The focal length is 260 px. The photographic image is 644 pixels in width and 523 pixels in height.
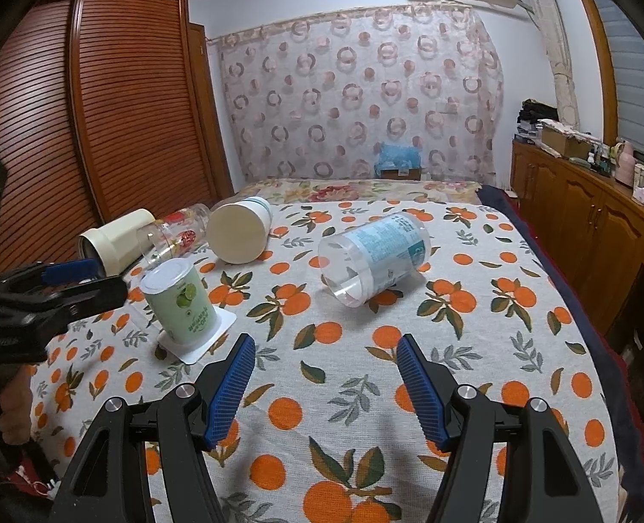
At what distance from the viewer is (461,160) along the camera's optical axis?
1.762 meters

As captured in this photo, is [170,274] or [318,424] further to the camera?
[170,274]

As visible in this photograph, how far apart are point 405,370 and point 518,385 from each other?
9.8 centimetres

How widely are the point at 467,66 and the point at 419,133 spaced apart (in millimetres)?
727

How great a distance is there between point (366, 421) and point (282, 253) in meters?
0.208

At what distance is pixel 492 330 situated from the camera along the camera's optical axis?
162 millimetres

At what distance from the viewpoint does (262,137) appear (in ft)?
6.895

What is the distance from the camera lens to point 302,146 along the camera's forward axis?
81.77 inches

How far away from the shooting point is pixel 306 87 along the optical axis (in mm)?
1790

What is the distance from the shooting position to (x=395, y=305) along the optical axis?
0.203m

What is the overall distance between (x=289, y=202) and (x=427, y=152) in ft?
4.216

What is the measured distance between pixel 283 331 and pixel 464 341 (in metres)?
0.134

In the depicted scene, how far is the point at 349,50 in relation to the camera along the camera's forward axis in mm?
1543

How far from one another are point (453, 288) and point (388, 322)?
7.2cm

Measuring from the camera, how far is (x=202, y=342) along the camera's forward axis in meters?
0.190

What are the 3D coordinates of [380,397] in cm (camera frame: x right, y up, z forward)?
(3.4, -8.0, 13.8)

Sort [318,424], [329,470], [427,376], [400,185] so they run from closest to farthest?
1. [427,376]
2. [329,470]
3. [318,424]
4. [400,185]

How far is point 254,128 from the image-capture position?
206.4 cm

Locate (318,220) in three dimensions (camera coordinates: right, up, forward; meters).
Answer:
(-0.005, 0.055, 0.355)

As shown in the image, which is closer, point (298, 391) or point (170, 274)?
point (298, 391)

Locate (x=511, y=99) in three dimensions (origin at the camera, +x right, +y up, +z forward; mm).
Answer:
(1472, 1300, 1368)

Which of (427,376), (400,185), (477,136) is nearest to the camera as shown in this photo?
(427,376)

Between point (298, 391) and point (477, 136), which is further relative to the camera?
point (477, 136)
